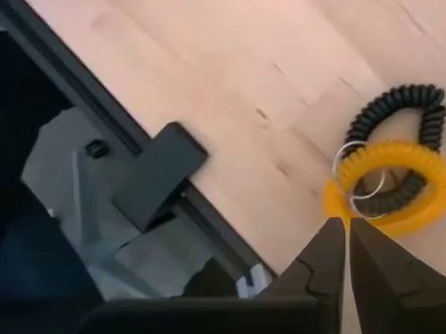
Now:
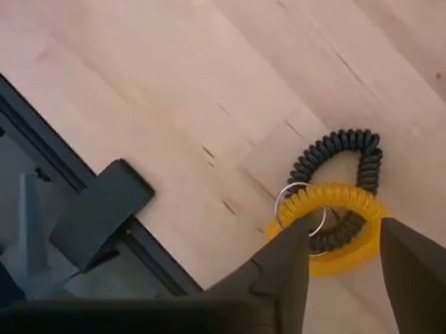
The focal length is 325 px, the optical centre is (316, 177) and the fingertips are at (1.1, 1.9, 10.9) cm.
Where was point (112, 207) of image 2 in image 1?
[167, 170]
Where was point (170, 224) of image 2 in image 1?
[223, 187]
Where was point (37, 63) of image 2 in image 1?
[93, 31]
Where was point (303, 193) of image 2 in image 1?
[361, 154]
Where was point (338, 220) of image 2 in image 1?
[397, 182]
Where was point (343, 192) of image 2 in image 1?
[404, 152]
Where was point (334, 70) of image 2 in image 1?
[395, 21]
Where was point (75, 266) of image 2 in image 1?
[135, 228]
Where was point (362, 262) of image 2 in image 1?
[423, 224]
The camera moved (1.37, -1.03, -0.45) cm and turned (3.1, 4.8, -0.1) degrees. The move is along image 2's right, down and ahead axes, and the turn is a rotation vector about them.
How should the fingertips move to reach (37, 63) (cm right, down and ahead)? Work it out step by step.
Same point in image 1: (93, 31)
Lens distortion: small
Without the rotation = (93, 31) rotated by (-3.1, -4.8, 0.1) degrees = (57, 43)
Shift in x = 57 - 37 = 20 px
Pixels from centre = 57 - 316 = -259 px
Depth = (focal length * move right - pixels from centre * move ahead) / shift = (325 * 1.37 - (-259) * (-0.45)) / 20 = (445.25 - 116.55) / 20 = 328.7 / 20 = 16.4 cm
Right of the camera = (x - centre x) * depth / focal length = (37 - 316) * 16.4 / 325 = -14.1 cm
Down from the camera = (y - centre y) * depth / focal length = (63 - 177) * 16.4 / 325 = -5.8 cm
From the fingertips = (right, down, depth) - fingertips = (-14.1, -5.8, 16.4) - (1.1, 1.9, 10.9) = (-15.2, -7.7, 5.5) cm
Is that point where the fingertips would close? no
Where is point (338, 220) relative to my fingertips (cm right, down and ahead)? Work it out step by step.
Same point in image 1: (397, 182)
Lens distortion: small
Without the rotation = (397, 182) rotated by (-3.1, -4.8, 0.1) degrees = (369, 200)
Shift in x = 369 - 338 = 31 px
Pixels from centre = 369 - 316 = 53 px
Depth = (focal length * move right - pixels from centre * move ahead) / shift = (325 * 1.37 - 53 * (-0.45)) / 31 = (445.25 - (-23.85)) / 31 = 469.1 / 31 = 15.1 cm
Right of the camera = (x - centre x) * depth / focal length = (338 - 316) * 15.1 / 325 = 1.0 cm
Down from the camera = (y - centre y) * depth / focal length = (220 - 177) * 15.1 / 325 = 2.0 cm
From the fingertips = (right, down, depth) - fingertips = (1.0, 2.0, 15.1) - (1.1, 1.9, 10.9) = (-0.1, 0.1, 4.2) cm
Is that point where the fingertips would close? no
